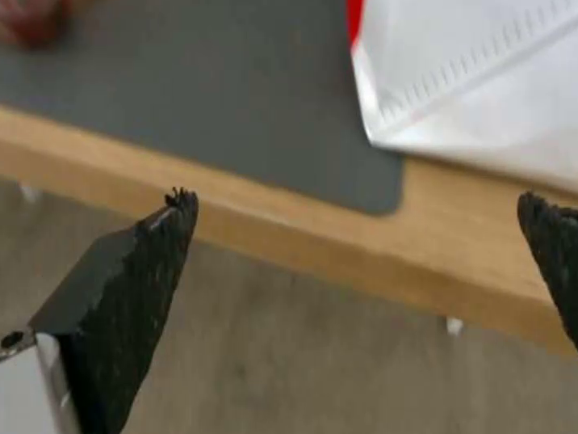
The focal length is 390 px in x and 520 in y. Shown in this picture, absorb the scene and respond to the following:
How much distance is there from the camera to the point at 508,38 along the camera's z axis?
171mm

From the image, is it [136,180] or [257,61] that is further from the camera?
[257,61]

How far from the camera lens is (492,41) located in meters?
0.174

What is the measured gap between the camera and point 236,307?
93.1cm

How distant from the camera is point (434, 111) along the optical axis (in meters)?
0.198

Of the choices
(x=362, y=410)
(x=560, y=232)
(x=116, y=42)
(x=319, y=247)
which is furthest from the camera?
(x=362, y=410)

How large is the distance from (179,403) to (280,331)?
23.6 cm

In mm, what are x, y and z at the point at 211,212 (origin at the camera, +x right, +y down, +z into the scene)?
(-37, -2, 194)

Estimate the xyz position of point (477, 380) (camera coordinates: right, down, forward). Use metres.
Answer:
(0.448, 0.291, 0.898)

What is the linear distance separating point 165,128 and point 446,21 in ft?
0.500

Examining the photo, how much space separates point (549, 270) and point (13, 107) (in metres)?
0.254

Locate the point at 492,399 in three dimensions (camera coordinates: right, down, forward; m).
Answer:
(0.474, 0.319, 0.875)

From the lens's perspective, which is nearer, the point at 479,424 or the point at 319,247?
the point at 319,247

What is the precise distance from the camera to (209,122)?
22.9 centimetres

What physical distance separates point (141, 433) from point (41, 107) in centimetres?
66.6

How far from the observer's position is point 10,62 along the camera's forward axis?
242 mm

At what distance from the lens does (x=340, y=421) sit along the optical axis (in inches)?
32.08

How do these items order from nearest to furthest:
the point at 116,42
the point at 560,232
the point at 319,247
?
the point at 560,232, the point at 319,247, the point at 116,42

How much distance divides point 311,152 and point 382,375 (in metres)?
0.753

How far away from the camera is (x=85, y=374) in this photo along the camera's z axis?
0.079 meters

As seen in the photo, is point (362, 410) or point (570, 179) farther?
point (362, 410)

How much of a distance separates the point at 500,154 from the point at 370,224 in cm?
7.6

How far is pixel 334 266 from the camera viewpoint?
188 millimetres
